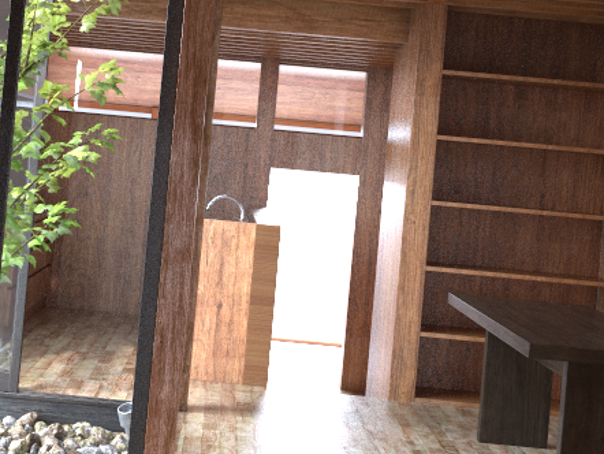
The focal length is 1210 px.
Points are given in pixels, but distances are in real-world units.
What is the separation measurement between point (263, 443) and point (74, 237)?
13.7 ft

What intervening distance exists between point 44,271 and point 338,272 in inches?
142

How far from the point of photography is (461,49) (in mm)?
7446

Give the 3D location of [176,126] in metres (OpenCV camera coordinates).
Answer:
(-0.42, -0.34, 4.09)

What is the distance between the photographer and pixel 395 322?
23.4 ft

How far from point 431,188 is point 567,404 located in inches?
95.2

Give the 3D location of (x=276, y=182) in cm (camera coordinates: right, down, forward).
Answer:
(-25, -43, 1176)

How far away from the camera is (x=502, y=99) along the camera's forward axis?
7.48m

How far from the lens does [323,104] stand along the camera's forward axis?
31.5 feet

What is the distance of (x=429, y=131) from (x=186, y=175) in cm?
320

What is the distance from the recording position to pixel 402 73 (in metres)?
7.60

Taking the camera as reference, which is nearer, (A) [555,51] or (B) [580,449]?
(B) [580,449]

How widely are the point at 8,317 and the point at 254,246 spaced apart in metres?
1.56

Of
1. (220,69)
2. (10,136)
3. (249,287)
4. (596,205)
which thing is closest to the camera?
(10,136)

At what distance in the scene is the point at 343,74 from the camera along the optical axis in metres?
9.59

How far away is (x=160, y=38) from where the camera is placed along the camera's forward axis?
28.6 ft

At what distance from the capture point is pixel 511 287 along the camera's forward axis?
7551 mm

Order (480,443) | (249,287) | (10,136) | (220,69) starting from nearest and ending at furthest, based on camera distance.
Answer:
1. (10,136)
2. (480,443)
3. (249,287)
4. (220,69)

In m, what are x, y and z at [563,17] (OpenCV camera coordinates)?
(1.55, -1.25, 7.32)

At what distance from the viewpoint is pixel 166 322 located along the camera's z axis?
13.5 feet

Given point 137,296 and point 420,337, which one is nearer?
point 420,337

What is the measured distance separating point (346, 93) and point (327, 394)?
3211 millimetres

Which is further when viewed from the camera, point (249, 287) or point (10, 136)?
point (249, 287)
